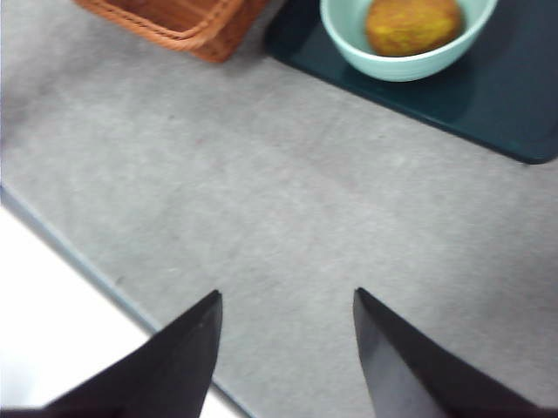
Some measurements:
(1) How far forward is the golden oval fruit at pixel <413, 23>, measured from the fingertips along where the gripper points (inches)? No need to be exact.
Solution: 8 in
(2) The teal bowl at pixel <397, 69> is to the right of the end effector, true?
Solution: yep
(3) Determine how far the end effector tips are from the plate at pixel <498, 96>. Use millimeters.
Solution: 262 mm
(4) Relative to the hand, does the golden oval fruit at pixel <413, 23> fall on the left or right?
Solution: right
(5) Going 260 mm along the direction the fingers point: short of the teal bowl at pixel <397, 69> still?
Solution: nope
